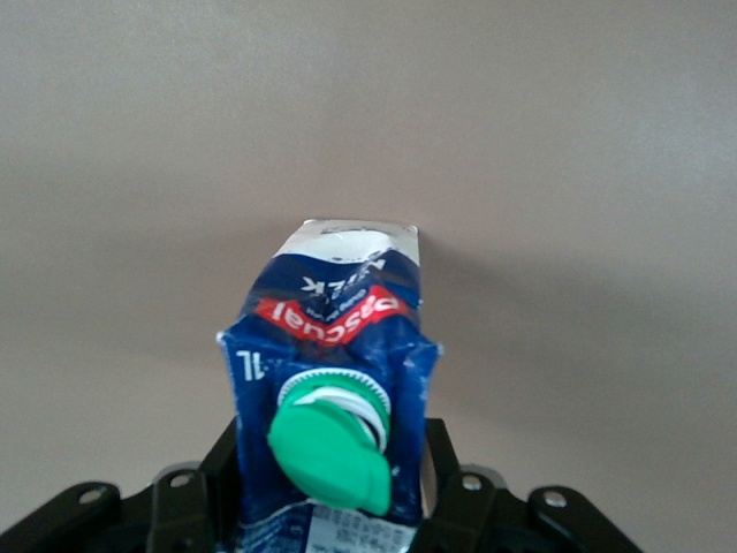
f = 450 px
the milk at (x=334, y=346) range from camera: 127 mm
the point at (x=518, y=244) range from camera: 292 mm
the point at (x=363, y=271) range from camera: 176 mm
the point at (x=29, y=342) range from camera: 332 mm
